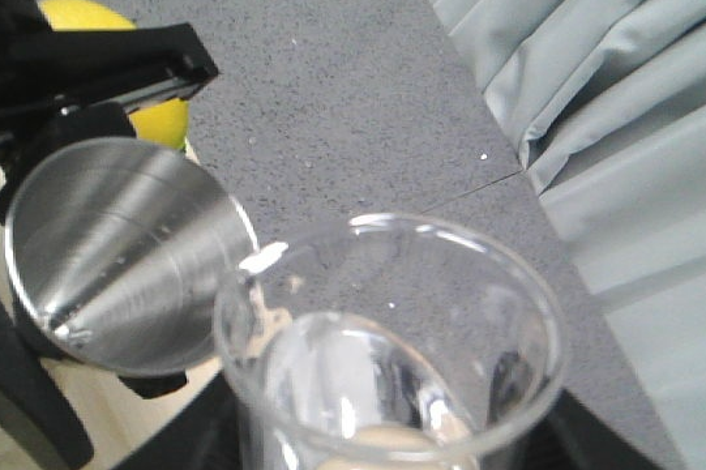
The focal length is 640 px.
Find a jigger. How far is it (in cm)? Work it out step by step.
Pixel: (124, 236)
Endpoints: (78, 360), (165, 147)
Size in pixels = √((165 − 78)² + (360 − 147)²) = 230 px
Real size ≈ 4.2 cm
Depth = focal length × real size / size in pixels = 640 × 4.2 / 230 = 11.7 cm
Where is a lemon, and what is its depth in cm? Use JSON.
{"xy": [159, 124], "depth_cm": 28.0}
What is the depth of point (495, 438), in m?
0.076
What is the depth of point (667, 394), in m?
0.566
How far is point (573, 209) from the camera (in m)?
0.572
